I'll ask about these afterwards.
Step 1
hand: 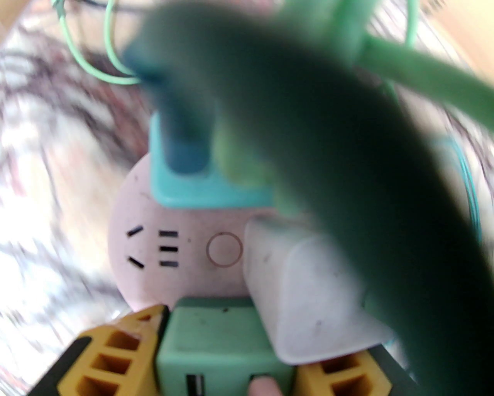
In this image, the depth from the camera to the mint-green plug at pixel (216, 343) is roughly 5.9 cm.
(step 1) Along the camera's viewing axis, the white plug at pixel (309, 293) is 4.9 cm out.
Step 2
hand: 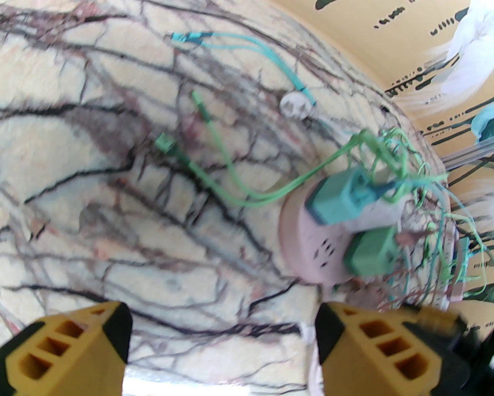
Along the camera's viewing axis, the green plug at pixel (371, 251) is 18.2 cm out.
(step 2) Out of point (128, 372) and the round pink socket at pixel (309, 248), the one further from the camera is the round pink socket at pixel (309, 248).
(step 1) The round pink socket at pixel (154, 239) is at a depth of 9.5 cm.
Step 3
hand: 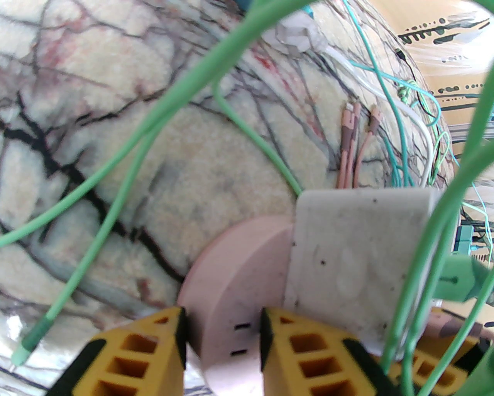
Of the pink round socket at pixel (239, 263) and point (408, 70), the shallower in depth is the pink round socket at pixel (239, 263).
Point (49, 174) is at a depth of 8.0 cm.
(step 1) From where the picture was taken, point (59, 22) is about 11.9 cm away.
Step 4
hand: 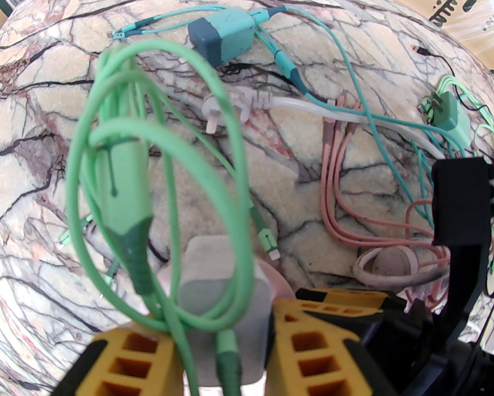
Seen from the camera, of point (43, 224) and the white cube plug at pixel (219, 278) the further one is point (43, 224).
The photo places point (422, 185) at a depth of 17.1 cm.
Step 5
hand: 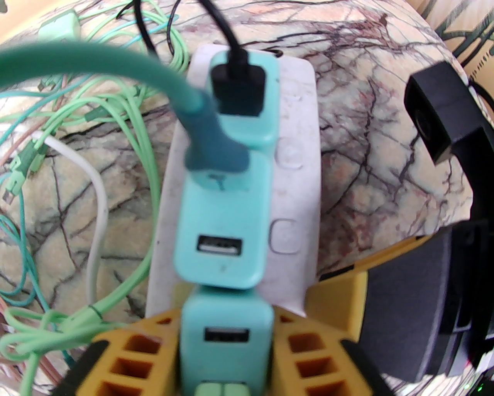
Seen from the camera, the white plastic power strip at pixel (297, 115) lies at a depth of 13.3 cm.
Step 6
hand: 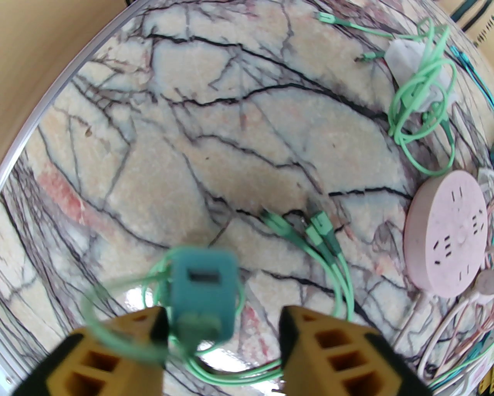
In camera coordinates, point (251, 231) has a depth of 16.2 cm.
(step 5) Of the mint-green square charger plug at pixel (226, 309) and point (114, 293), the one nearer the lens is the mint-green square charger plug at pixel (226, 309).
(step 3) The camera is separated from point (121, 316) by 9.2 cm.
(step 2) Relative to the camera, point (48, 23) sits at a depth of 16.5 cm.
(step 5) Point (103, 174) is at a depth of 14.8 cm.
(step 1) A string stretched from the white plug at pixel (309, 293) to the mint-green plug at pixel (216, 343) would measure 2.9 cm.
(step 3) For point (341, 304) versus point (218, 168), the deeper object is point (218, 168).
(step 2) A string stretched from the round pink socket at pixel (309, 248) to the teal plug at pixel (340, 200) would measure 5.2 cm.
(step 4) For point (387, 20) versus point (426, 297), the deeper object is point (387, 20).
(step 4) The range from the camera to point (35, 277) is 17.3 cm.
